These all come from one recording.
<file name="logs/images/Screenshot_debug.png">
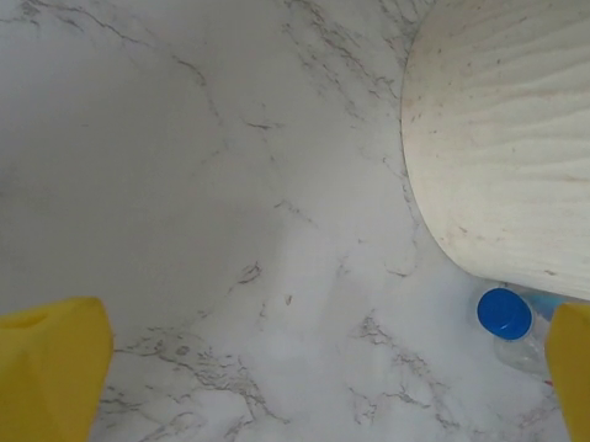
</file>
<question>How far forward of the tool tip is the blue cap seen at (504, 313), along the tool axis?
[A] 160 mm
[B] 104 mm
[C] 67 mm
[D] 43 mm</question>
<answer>A</answer>
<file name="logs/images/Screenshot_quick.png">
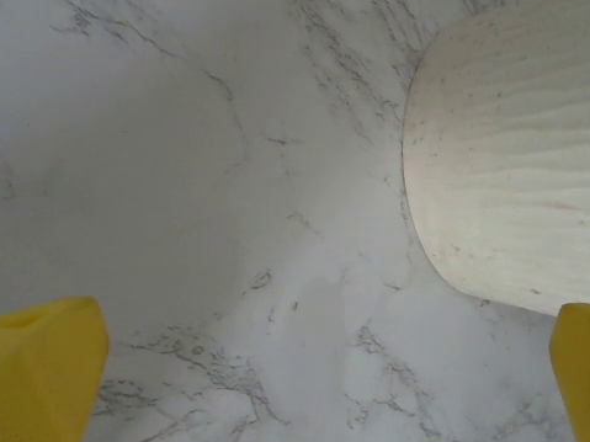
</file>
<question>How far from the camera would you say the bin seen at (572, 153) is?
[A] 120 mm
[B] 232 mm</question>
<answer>B</answer>
